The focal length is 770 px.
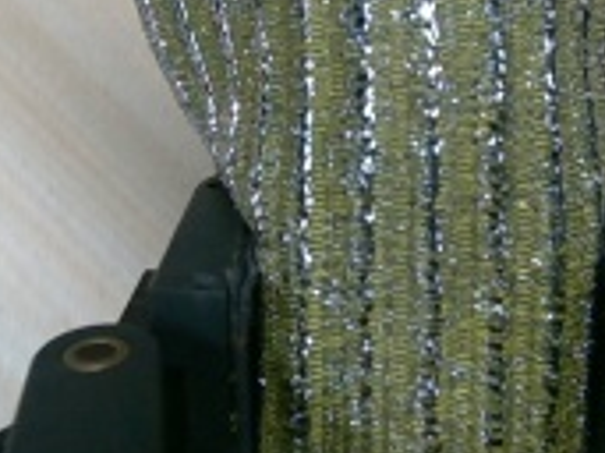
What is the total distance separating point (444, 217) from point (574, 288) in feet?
0.051

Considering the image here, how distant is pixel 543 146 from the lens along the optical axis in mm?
73

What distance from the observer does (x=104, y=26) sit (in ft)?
0.551

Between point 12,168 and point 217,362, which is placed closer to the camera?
point 217,362

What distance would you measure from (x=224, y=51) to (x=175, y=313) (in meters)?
0.027

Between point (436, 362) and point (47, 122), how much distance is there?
0.117 m

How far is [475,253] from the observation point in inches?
2.98

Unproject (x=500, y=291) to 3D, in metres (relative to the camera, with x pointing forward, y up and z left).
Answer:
(0.076, -0.006, -0.020)

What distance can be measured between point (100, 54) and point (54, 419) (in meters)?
0.120

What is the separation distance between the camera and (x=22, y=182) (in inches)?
6.48

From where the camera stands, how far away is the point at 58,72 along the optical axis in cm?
16.7

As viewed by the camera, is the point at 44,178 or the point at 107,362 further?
the point at 44,178

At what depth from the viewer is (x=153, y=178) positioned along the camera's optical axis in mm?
165

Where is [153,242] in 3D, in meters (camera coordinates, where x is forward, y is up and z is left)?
(0.163, -0.003, 0.031)

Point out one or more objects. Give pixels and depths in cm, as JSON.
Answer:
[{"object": "silver-and-gold striped scouring sponge", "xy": [419, 23], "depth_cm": 7.0}]

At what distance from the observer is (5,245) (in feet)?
0.536

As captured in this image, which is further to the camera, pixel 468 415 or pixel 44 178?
pixel 44 178

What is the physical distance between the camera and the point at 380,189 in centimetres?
7.5
